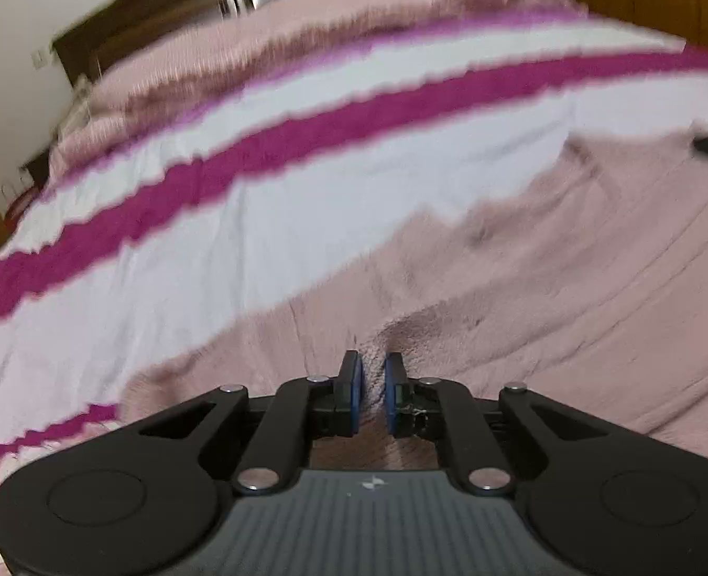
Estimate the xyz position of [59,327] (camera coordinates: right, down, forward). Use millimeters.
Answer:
(-282, 41, 295)

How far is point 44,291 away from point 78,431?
262 mm

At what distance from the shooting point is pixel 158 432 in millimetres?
78

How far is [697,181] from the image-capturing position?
200 mm

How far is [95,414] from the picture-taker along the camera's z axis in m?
0.207

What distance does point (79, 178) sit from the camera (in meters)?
0.717

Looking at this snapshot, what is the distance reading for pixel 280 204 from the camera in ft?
1.060

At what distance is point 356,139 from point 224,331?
0.255m

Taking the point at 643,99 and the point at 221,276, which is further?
the point at 643,99

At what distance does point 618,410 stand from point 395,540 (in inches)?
5.23

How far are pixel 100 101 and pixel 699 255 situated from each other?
55.82 inches

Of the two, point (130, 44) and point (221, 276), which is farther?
point (130, 44)

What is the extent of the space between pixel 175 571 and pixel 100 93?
141.5 cm

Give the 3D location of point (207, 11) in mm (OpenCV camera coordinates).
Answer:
(-698, -1255, 1384)

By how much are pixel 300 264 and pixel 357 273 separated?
0.170 ft

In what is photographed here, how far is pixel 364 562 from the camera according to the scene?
4.3 cm

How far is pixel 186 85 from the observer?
2.526 feet

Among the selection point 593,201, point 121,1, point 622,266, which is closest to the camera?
point 622,266

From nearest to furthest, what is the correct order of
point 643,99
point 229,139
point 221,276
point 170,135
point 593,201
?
point 593,201, point 221,276, point 643,99, point 229,139, point 170,135

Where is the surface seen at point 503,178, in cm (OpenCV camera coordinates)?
(11.1, -8.1, 26.9)

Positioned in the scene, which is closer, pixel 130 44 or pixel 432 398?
pixel 432 398

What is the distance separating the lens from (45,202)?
69.2 cm

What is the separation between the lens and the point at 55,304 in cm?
32.8
